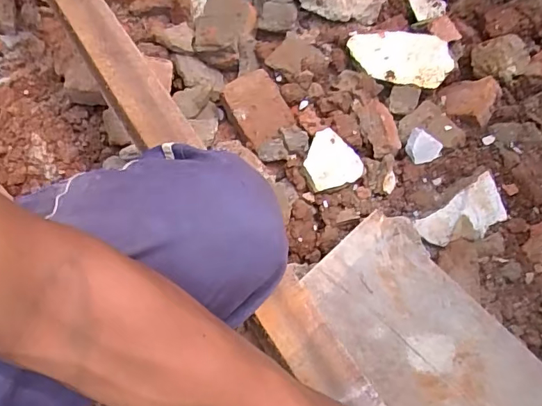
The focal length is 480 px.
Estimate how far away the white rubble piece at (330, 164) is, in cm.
70.4
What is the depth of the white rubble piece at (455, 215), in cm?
69.8
